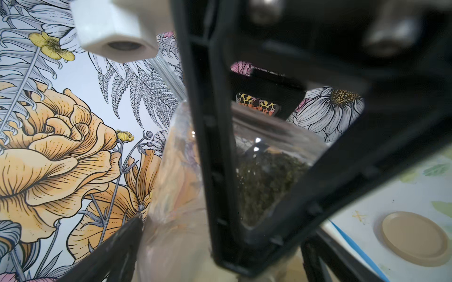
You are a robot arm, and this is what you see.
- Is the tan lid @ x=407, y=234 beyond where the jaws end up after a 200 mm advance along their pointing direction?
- No.
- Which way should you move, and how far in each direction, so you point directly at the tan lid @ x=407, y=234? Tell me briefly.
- About 348 mm to the right and 199 mm down.
